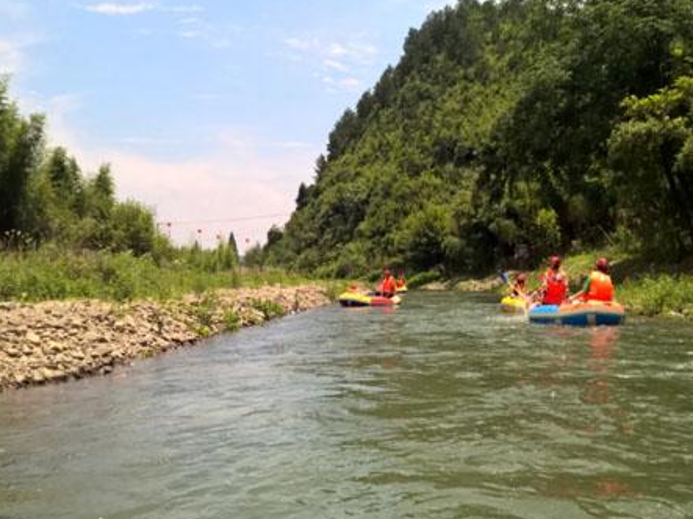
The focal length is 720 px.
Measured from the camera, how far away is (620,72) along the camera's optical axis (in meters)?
24.4

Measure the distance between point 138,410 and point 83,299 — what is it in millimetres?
8994

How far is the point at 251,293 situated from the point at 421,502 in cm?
2283

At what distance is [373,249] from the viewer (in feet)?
237

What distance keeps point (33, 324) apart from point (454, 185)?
2468 inches

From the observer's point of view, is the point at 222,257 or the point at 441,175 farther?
the point at 441,175

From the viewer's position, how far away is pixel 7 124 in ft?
82.2

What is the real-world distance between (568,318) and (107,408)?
10557 millimetres

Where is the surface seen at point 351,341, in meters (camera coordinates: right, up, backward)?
(0.10, -1.69, -14.81)

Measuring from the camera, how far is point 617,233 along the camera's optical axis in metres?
30.5

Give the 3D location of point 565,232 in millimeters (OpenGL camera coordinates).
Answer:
(12537, 1568, -41017)

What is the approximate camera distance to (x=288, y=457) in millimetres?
6066

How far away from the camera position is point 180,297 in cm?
1986

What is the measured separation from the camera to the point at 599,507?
460cm

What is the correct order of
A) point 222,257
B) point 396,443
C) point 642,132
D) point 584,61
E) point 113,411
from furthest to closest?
point 222,257
point 584,61
point 642,132
point 113,411
point 396,443

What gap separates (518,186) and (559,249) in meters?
5.31

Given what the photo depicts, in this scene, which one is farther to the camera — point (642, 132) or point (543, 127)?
point (543, 127)

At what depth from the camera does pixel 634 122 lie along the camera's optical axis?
2095 cm

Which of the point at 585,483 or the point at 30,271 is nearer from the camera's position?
the point at 585,483

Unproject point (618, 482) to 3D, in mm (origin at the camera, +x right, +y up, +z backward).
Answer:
(1912, -1565, -5046)

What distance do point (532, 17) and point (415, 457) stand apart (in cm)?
2531

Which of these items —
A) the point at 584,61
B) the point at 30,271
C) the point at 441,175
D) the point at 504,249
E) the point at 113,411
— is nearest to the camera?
the point at 113,411

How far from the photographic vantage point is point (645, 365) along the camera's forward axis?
10028 mm
